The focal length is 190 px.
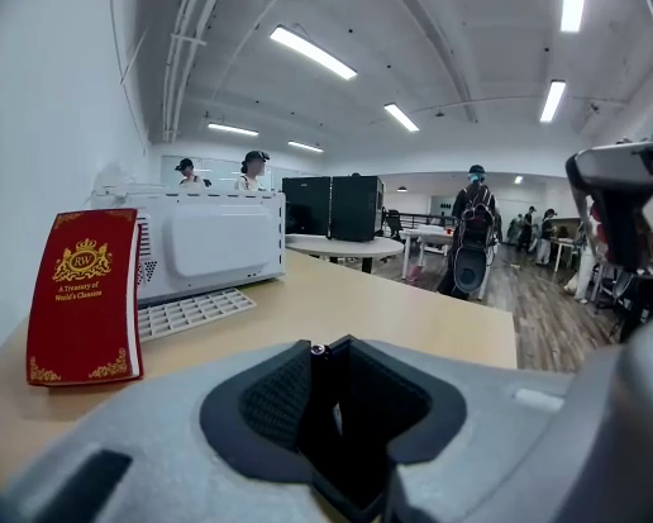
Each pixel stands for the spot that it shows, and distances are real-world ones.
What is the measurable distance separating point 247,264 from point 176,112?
4030 mm

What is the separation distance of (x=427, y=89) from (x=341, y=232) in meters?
3.998

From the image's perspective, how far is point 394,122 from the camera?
14.427 ft

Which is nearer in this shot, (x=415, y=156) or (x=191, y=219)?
(x=191, y=219)

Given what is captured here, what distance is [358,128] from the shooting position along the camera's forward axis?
498.6cm

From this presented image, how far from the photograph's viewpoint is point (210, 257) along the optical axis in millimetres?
391

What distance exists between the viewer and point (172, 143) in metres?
3.525

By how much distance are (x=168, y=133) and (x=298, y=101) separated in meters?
3.189

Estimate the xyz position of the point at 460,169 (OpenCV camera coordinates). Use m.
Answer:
(3.306, -2.241, 3.815)

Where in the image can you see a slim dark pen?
(323, 404)

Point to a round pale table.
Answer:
(342,243)

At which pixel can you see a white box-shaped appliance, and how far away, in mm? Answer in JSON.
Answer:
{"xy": [209, 243], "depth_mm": 382}

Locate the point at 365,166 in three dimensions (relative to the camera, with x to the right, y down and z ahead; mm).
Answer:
(1145, -2808, 5186)

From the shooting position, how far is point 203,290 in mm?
417

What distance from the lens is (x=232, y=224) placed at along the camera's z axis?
410mm

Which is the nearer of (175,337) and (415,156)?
(175,337)

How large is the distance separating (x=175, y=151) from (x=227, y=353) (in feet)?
18.935

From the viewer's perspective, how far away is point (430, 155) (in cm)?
414.3

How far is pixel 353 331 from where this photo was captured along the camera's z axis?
13.71 inches

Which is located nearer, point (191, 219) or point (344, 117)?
point (191, 219)
